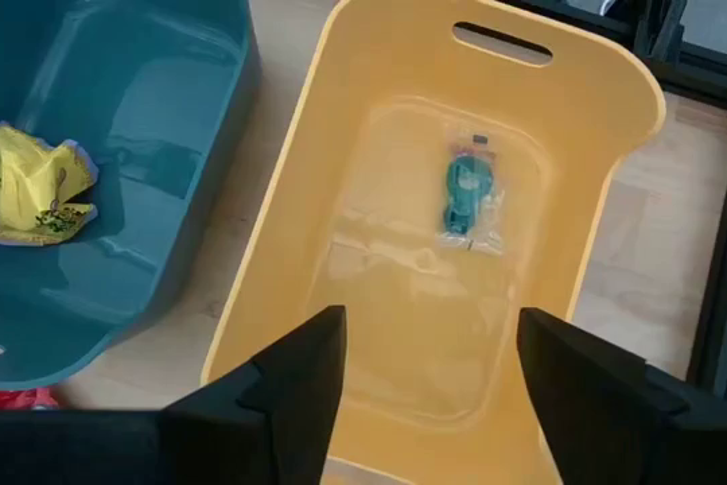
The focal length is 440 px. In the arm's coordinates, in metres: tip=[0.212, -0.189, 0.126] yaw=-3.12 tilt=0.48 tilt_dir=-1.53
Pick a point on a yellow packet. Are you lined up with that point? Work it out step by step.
Yellow packet: pixel (22, 189)
Where the gripper would land: (416, 309)
Error right in the image ≈ -0.191 m
Error up in the image ≈ 0.056 m
Image right, in the arm's axes = (cos(yaw), sin(yaw)) = (cos(-3.12), sin(-3.12)) = (-1.000, -0.022)
Image up, in the arm's axes = (-sin(yaw), cos(yaw)) = (0.022, -1.000)
Move = error right · image right + error up · image up = -0.191 · (-1.000, -0.022) + 0.056 · (0.022, -1.000) = (0.192, -0.052) m
Target = tip + move = (0.212, -0.189) + (0.192, -0.052) = (0.404, -0.241) m
Distance to move = √(0.192² + (-0.052)²) = 0.199 m
Lined up (within 0.02 m)? 0.199 ≥ 0.02, so no
